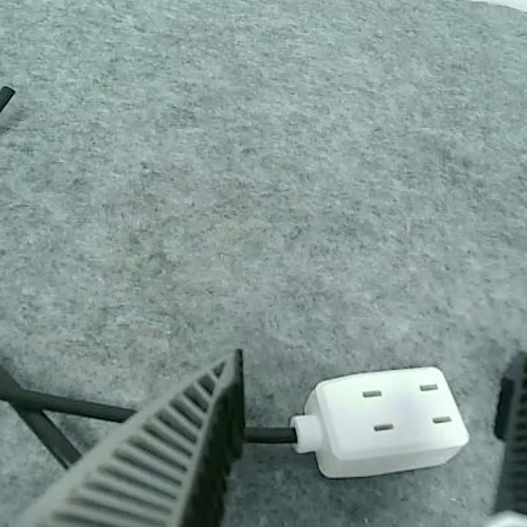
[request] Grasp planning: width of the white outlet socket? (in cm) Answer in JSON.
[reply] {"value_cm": 3.2}
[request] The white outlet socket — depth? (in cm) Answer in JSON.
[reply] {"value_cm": 19.1}
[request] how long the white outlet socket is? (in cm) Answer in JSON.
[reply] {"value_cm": 5.5}
